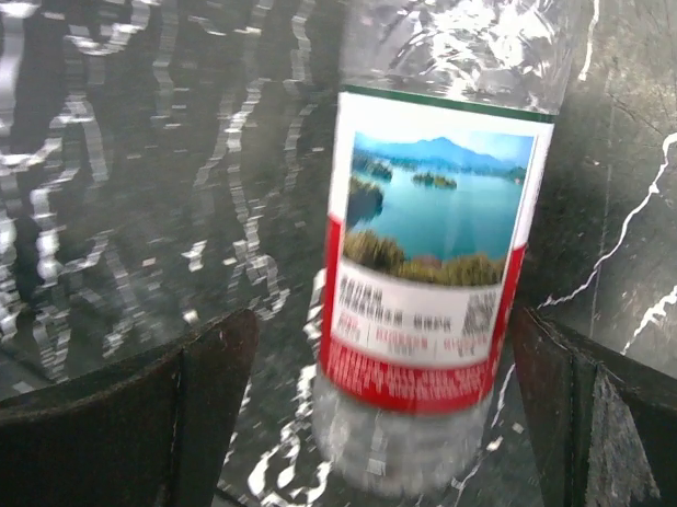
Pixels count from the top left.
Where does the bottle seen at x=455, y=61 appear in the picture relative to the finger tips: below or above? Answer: above
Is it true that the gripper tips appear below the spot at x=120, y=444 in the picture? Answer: no
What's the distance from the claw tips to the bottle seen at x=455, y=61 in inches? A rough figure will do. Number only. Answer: 4
